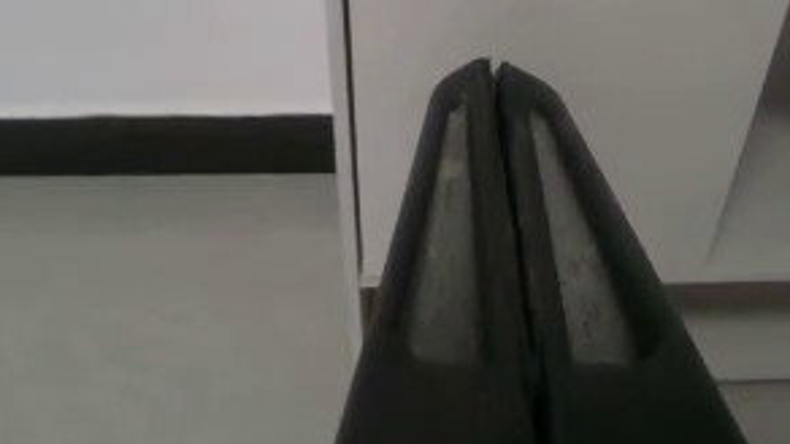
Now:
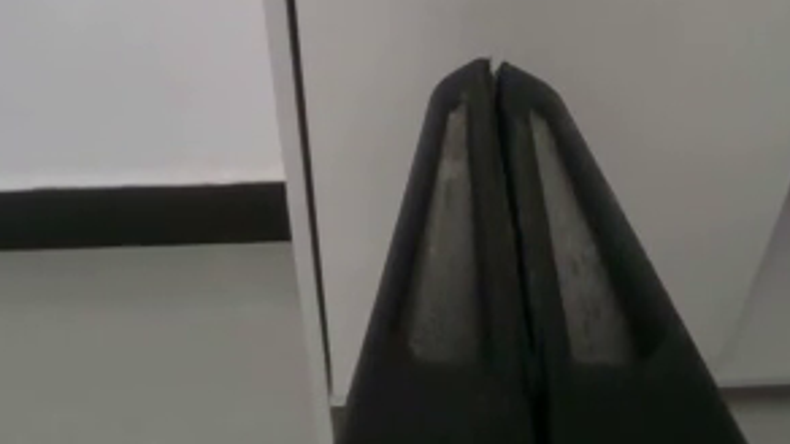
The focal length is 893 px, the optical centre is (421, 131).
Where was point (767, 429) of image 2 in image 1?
[746, 338]
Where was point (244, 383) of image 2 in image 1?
[281, 289]
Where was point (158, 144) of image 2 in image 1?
[206, 75]
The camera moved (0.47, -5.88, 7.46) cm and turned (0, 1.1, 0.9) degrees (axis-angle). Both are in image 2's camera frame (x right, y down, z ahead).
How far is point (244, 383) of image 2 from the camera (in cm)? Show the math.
Same point in image 1: (281, 289)
Lens distortion: small
Without the rotation = (281, 289) rotated by (0, -1.1, -0.9) degrees = (266, 292)
Disparity in y = 292 - 383 = -91 px
Pixels from centre = 292 - 131 = 161 px
Depth = (focal length * move down - pixels from centre * move ahead) / disparity = (893 * (-5.88) - 161 * 7.46) / (-91) = (-5250.84 - 1201.06) / (-91) = -6451.9 / (-91) = 70.9 cm
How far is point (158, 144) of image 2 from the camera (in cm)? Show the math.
Same point in image 1: (206, 75)
Lens distortion: small
Without the rotation = (206, 75) rotated by (0, -1.1, -0.9) degrees = (187, 78)
Disparity in y = 78 - 144 = -66 px
Pixels from centre = 78 - 131 = -53 px
Depth = (focal length * move down - pixels from centre * move ahead) / disparity = (893 * (-5.88) - (-53) * 7.46) / (-66) = (-5250.84 - (-395.38)) / (-66) = -4855.46 / (-66) = 73.6 cm
